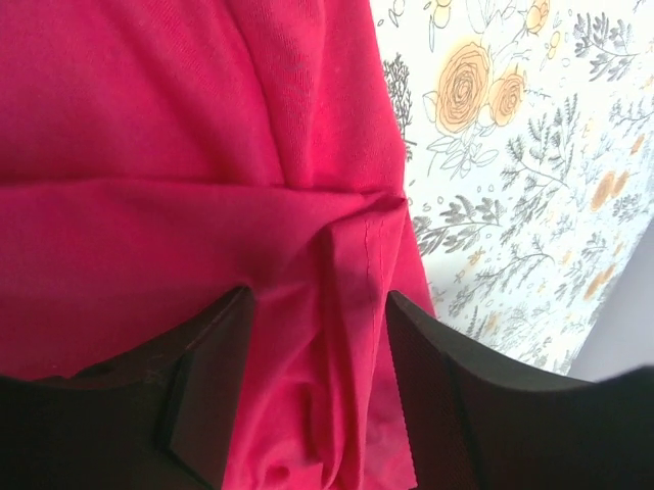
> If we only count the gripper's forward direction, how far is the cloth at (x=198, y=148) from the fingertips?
About 1.4 cm
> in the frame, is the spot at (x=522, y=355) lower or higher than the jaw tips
Lower
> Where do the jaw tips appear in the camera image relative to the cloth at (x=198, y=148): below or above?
Below
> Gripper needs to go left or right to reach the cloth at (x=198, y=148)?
Left
